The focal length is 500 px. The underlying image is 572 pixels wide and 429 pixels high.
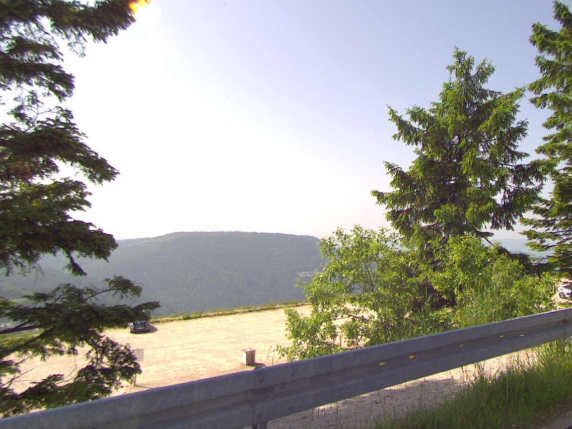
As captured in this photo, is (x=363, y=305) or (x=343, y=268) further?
(x=343, y=268)

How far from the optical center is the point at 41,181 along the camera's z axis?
8.75 metres

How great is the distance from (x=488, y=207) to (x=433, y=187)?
150cm

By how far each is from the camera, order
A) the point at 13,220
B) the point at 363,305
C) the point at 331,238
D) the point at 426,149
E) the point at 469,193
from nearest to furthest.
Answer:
the point at 13,220, the point at 363,305, the point at 331,238, the point at 469,193, the point at 426,149

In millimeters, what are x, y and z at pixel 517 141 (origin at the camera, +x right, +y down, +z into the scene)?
(5268, -1591, 11126)

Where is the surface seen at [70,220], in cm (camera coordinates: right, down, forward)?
(-269, 8, 644)

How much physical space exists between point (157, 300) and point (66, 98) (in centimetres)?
254

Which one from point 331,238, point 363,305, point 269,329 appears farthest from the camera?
point 269,329

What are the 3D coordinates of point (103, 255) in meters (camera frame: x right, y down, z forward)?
(-2.06, 0.45, 5.80)

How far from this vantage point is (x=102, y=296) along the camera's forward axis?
6850 millimetres

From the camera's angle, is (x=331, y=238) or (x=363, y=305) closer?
(x=363, y=305)

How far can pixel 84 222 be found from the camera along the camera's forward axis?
6.55 m

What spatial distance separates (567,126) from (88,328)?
4067 centimetres

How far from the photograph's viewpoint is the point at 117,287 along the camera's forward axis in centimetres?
685

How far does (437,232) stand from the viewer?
11.4 meters

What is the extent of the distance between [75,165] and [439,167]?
336 inches

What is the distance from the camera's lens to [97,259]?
5.76m

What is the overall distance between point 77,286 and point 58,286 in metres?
0.24

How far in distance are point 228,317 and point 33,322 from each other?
145ft

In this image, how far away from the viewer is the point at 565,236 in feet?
57.6

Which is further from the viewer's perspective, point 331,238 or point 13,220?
point 331,238

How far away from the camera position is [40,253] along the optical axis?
518 centimetres

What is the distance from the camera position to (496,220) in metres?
11.5
